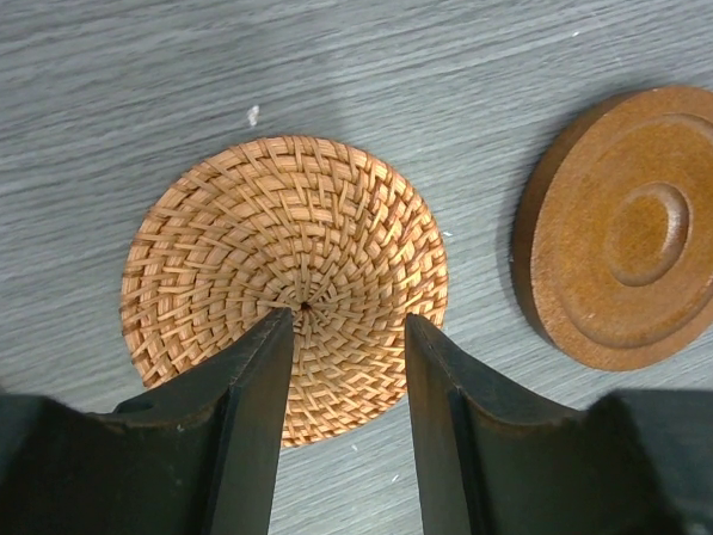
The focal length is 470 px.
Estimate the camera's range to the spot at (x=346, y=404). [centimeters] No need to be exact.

16 centimeters

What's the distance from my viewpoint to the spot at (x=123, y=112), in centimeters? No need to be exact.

13 centimeters

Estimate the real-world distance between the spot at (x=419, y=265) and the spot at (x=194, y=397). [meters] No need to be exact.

0.09 meters

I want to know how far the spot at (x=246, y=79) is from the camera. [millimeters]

134 millimeters

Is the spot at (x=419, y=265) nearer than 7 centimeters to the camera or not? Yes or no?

no

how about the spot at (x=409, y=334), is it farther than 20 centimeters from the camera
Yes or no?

no

